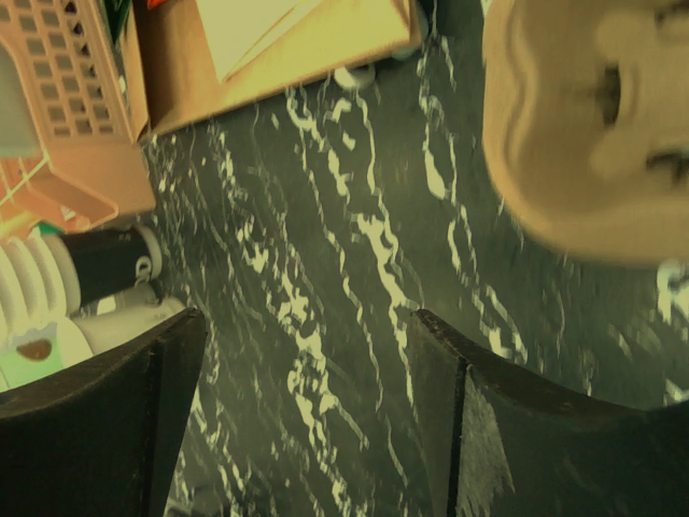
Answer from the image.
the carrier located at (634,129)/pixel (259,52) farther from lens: pixel (259,52)
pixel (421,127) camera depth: 10.3 in
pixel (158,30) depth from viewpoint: 13.4 in
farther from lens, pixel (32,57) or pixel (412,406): pixel (32,57)
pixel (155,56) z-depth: 13.8 in
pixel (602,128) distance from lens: 6.8 in
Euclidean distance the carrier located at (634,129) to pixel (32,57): 18.7 in
